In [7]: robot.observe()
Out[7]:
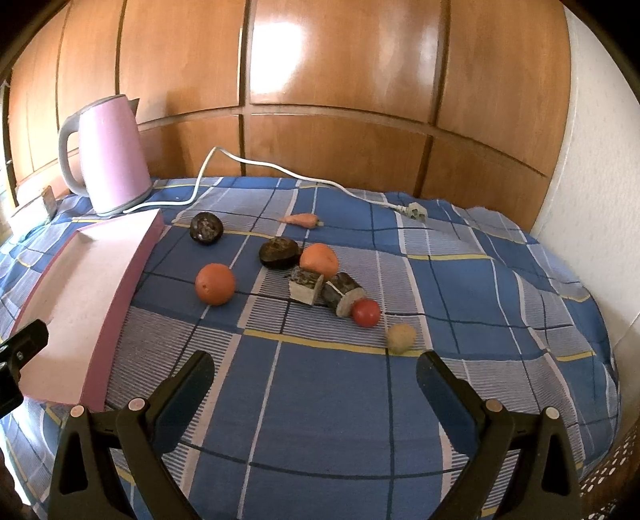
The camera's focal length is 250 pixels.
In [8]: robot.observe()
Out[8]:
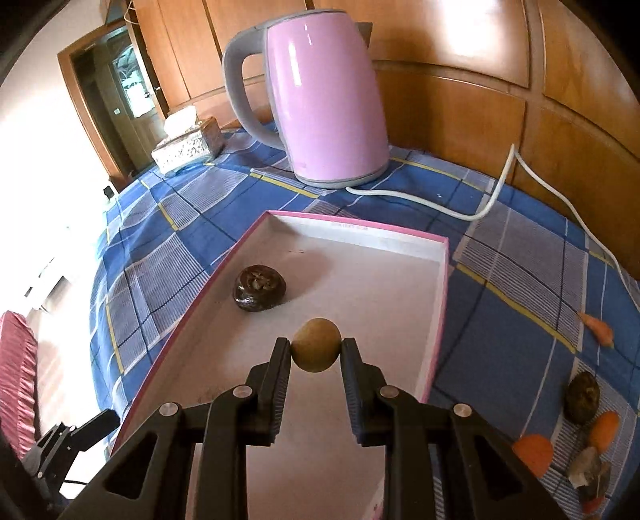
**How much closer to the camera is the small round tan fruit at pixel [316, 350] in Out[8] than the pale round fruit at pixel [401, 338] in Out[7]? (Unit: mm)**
77 millimeters

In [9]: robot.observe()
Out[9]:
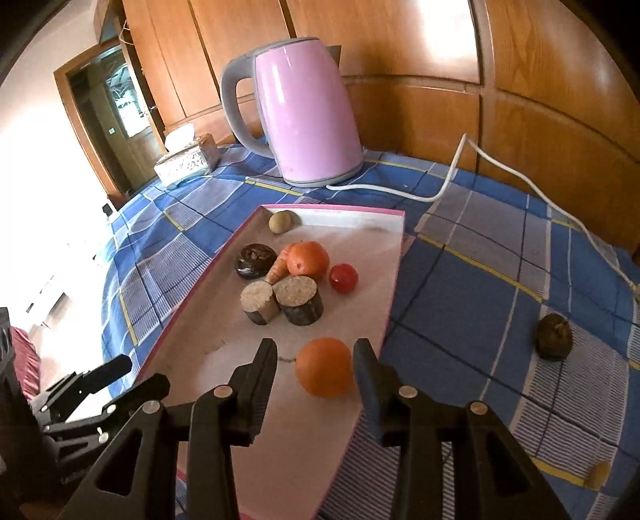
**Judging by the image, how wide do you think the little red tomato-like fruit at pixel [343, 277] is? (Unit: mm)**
roughly 26 millimeters

